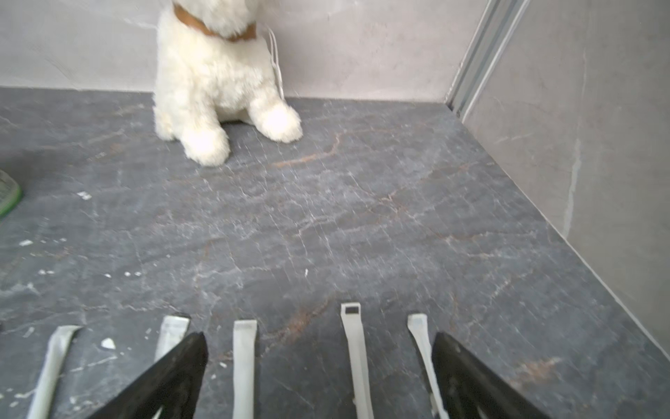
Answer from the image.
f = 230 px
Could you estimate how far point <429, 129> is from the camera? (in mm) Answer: 359 mm.
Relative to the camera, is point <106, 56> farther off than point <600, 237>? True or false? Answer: True.
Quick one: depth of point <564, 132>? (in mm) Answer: 285 mm.
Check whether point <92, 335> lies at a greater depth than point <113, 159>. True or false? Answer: False.
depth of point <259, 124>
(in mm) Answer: 293 mm.
